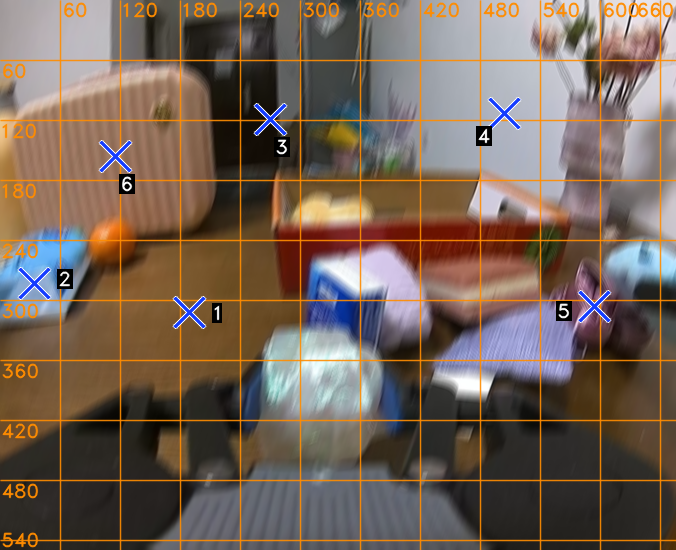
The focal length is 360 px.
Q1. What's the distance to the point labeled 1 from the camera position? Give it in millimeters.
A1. 313 millimeters

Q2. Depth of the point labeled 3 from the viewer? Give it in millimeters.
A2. 4359 millimeters

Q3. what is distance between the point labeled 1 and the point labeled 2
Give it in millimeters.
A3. 172 millimeters

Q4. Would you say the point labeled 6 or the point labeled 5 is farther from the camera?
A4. The point labeled 6

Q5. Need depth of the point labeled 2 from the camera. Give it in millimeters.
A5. 266 millimeters

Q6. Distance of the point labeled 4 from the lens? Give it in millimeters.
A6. 1120 millimeters

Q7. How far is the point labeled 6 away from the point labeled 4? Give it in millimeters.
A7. 1229 millimeters

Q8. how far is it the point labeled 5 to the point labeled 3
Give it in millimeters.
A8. 4717 millimeters

